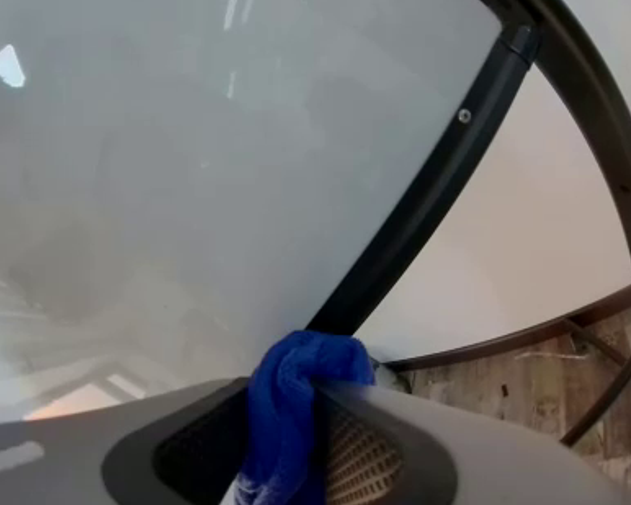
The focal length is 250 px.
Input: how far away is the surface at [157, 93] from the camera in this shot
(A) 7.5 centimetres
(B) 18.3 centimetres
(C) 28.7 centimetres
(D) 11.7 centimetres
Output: A
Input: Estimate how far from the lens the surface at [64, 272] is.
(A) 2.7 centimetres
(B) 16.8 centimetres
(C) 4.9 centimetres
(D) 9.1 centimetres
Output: D
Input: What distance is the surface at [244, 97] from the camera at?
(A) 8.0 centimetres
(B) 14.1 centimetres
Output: A
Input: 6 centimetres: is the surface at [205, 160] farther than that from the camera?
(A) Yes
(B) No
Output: A
